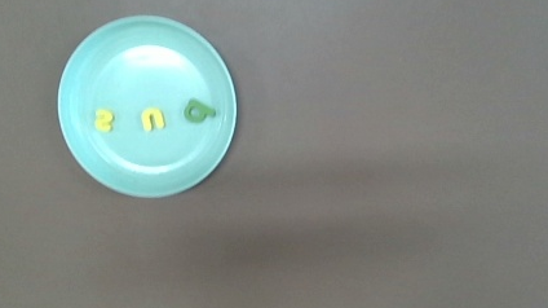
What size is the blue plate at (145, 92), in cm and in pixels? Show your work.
Physical span ≈ 20.1 cm
Opposite edges: (147, 16), (147, 196)
Span in the image = 196 − 16 = 180 px
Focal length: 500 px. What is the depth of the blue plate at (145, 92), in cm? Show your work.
Depth = focal length × physical span ÷ span in the image = 500 × 20.1 ÷ 180 = 55.8 cm
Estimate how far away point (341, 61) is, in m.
0.56
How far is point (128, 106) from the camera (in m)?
0.57
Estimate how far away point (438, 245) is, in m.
0.58
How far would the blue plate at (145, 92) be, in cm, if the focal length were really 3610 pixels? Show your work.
Depth = focal length × physical span ÷ span in the image = 3610 × 20.1 ÷ 180 = 403.1 cm
